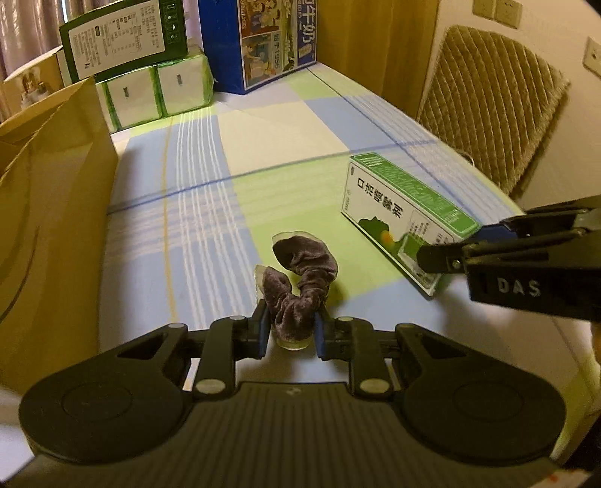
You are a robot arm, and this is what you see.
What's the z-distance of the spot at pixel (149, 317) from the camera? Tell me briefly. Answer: Looks like 7.3 inches.
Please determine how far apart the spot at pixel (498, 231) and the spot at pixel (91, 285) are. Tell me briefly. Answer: My estimate is 12.0 inches.
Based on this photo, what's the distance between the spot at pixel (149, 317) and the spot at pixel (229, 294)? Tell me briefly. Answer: Estimated: 2.6 inches.
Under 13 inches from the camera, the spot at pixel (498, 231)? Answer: Yes.
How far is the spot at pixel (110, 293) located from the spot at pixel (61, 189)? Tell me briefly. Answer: Just about 3.8 inches.
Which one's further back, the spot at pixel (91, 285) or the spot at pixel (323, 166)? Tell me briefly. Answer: The spot at pixel (323, 166) is the more distant one.
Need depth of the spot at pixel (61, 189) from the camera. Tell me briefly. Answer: Depth: 6.2 inches.
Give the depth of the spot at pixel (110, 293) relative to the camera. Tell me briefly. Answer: Roughly 7.7 inches.
